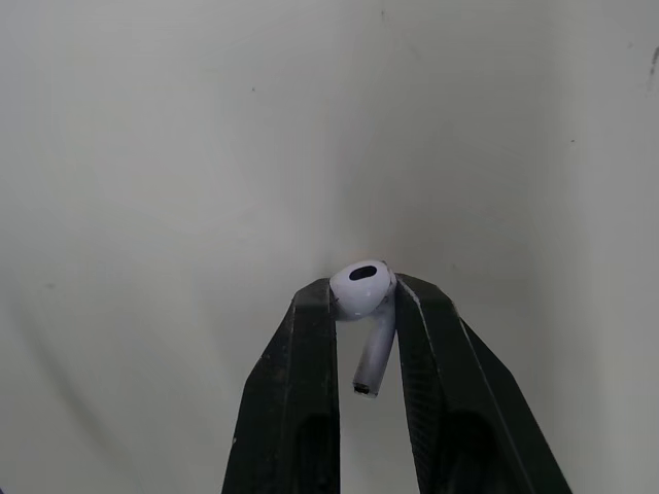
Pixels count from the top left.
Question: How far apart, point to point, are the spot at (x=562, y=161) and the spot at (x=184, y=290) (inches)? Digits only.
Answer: 4.1

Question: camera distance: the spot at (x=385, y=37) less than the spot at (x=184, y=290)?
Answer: yes

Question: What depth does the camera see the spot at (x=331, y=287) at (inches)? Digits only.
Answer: 3.5

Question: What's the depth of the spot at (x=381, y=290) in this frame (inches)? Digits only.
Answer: 3.6

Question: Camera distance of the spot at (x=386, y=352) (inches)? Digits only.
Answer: 3.6

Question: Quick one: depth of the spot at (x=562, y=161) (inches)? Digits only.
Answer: 3.7

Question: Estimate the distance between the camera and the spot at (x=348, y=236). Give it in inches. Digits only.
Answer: 4.1

